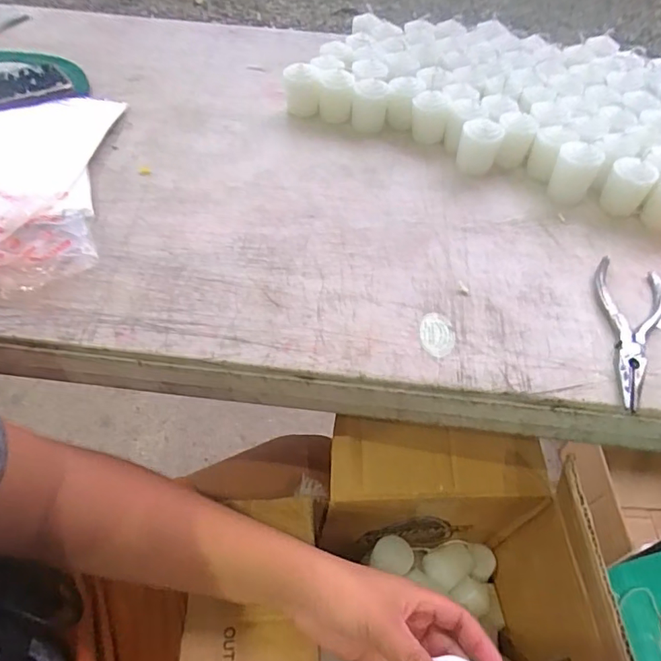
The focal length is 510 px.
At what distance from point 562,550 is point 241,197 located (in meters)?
0.426

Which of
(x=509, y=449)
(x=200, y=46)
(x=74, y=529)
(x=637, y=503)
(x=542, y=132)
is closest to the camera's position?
(x=74, y=529)

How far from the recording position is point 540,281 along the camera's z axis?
422 mm

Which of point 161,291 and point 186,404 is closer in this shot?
point 161,291

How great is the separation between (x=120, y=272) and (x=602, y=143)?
444 millimetres

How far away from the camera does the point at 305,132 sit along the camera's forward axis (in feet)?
1.841

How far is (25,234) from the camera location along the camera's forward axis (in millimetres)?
385

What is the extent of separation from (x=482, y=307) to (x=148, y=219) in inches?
11.33

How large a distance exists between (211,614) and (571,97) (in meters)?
0.591

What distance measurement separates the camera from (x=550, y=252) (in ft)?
1.470

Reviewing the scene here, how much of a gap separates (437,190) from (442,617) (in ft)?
1.202

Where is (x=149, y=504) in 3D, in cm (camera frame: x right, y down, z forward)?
(-12.7, 12.2, 34.7)

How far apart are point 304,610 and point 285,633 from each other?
0.040 meters

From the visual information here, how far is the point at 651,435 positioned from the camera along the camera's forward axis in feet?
1.181

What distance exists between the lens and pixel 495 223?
1.542 feet

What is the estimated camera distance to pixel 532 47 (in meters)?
0.631

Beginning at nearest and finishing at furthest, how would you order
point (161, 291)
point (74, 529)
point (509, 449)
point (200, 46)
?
point (74, 529) < point (161, 291) < point (509, 449) < point (200, 46)

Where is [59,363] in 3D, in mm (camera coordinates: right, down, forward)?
(-197, 25, 366)

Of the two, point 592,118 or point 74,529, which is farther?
point 592,118

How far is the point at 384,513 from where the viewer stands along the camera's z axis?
1.472ft

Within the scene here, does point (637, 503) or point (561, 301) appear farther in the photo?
point (637, 503)

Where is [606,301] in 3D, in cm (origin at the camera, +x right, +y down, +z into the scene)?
(21.5, -2.2, 40.1)

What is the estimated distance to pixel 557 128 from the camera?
506mm
